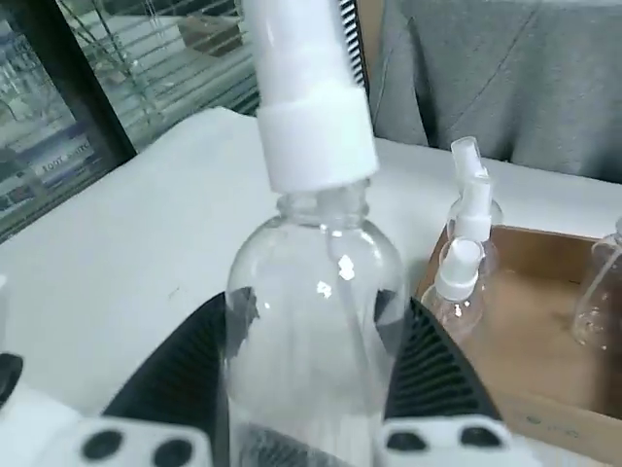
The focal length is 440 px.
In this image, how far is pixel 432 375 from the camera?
0.305 ft

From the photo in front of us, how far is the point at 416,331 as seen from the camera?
0.356 ft

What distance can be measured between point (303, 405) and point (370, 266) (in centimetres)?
3.8

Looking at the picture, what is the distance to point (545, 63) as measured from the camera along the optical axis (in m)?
0.41

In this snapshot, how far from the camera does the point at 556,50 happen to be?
0.40m

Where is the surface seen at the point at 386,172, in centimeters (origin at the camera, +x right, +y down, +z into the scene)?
(7.6, -7.1, 50.9)

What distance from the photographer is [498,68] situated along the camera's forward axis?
44.9cm

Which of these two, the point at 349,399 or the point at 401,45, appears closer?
the point at 349,399

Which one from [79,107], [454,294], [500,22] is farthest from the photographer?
[79,107]

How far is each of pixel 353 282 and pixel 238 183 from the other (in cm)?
46.5

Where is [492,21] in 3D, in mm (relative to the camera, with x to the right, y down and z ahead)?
(164, -204, 423)

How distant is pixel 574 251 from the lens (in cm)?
34.3

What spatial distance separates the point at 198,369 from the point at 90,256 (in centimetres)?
47.1

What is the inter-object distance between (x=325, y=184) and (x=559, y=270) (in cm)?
33.3

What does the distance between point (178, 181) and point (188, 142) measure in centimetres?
9.1

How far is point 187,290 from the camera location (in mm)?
436

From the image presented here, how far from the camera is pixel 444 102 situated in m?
0.51

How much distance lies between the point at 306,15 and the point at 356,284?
5.6 cm

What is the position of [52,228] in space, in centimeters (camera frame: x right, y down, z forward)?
(-33.7, -0.7, 55.4)

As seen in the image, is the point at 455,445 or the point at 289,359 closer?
the point at 455,445

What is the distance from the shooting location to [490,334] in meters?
0.34

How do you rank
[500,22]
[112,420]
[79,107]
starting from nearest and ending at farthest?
[112,420] → [500,22] → [79,107]

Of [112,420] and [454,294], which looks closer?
[112,420]
